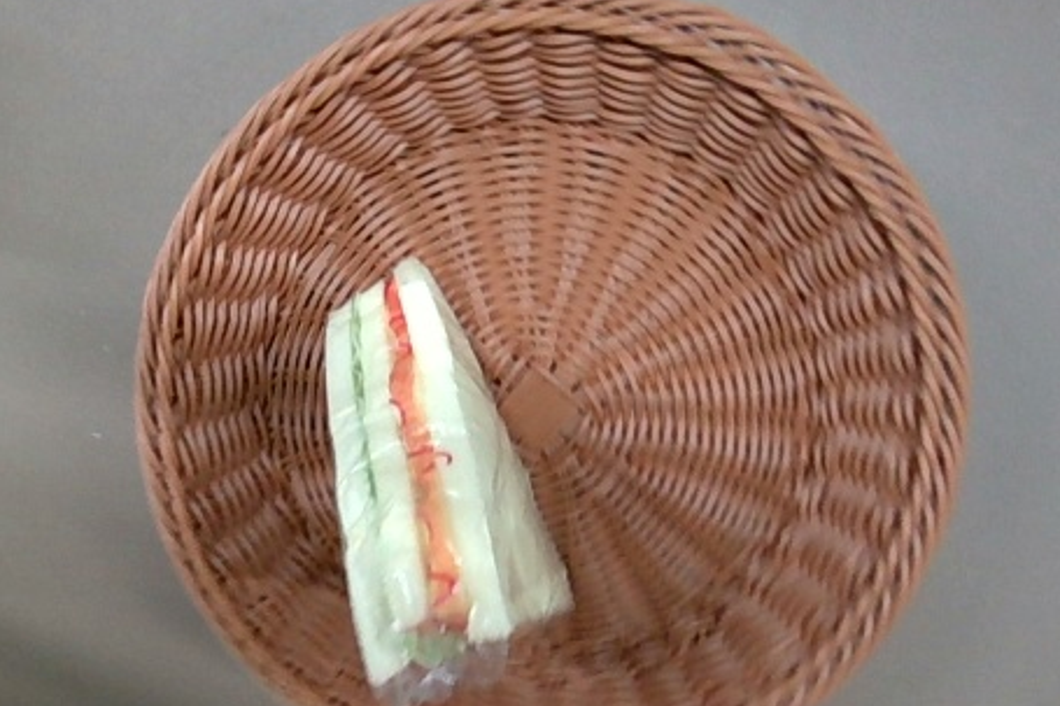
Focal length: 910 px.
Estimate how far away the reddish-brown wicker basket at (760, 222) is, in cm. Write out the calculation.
Real size ≈ 29.5 cm
Edges: (159, 518), (946, 256)
Apparent size = √((946 − 159)² + (518 − 256)²) = 829 px
Depth = focal length × real size ÷ apparent size = 910 × 29.5 ÷ 829 = 32.4 cm
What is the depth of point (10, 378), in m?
0.40
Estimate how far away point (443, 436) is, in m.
0.30
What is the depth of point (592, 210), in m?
0.34
